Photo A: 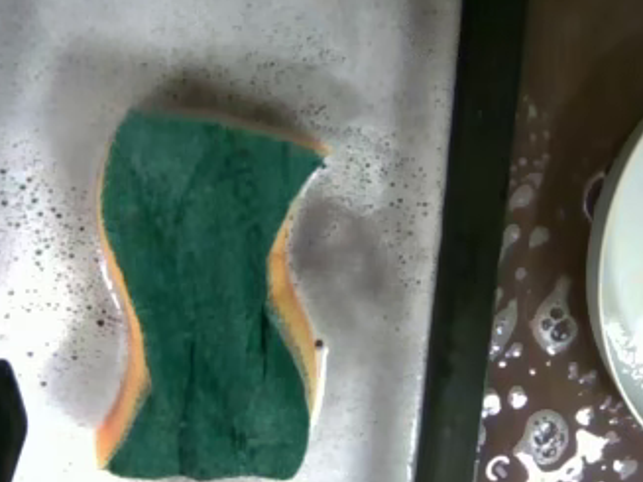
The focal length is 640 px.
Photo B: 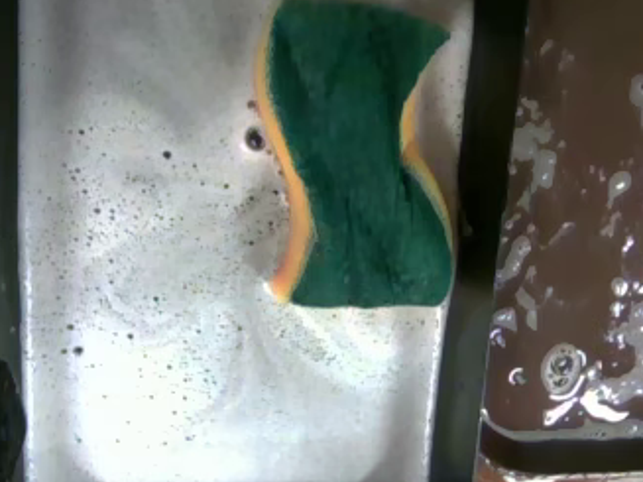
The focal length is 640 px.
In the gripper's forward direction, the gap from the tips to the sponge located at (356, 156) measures fourteen centimetres.
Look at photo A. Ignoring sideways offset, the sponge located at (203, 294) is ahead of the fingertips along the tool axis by nine centimetres.
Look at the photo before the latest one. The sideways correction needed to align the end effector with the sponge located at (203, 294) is four centimetres left.
